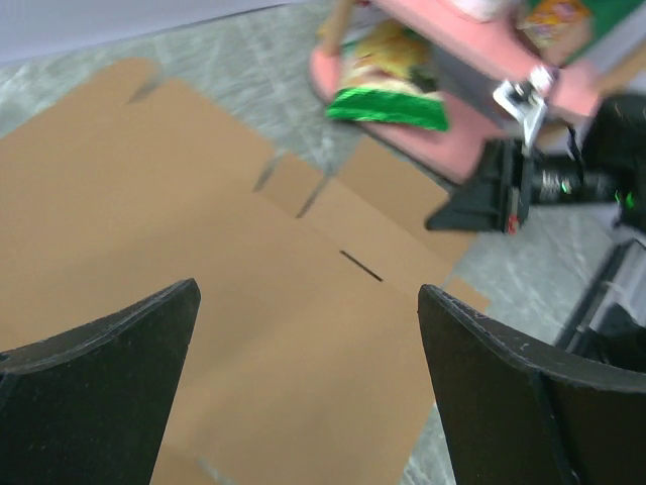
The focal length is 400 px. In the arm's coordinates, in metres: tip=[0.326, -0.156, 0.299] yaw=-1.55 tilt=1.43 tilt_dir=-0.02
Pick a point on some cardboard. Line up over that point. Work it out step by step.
Cardboard: pixel (128, 197)
Spot straight below the gripper: (224, 405)
Gap right in the picture ~ -0.138 m
Gap up in the picture ~ 0.209 m
Picture right, in the arm's axes = (cos(yaw), sin(yaw)) = (cos(-1.55), sin(-1.55)) = (0.021, -1.000)
Picture up, in the arm's axes = (-sin(yaw), cos(yaw)) = (1.000, 0.021)
Move = gap right * picture right + gap up * picture up = -0.138 * (0.021, -1.000) + 0.209 * (1.000, 0.021) = (0.206, 0.142) m
Target = tip + move = (0.326, -0.156) + (0.206, 0.142) = (0.532, -0.014) m
Distance to move = sqrt(0.206**2 + 0.142**2) = 0.250 m
Lined up to begin with (within 0.02 m)? 0.250 >= 0.02, so no
